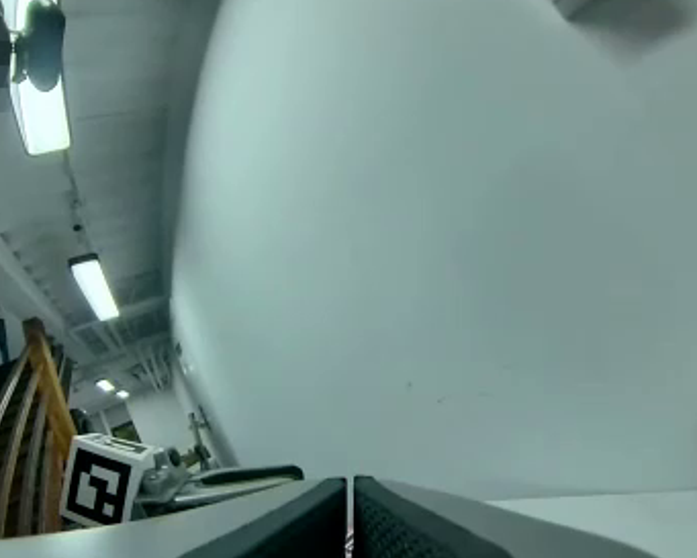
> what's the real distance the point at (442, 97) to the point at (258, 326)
903 mm
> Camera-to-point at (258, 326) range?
1057 mm
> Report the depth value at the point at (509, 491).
399 mm
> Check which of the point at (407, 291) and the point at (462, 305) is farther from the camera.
The point at (407, 291)
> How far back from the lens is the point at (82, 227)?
1779 mm
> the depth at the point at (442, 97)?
382 mm
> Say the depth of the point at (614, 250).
267 mm
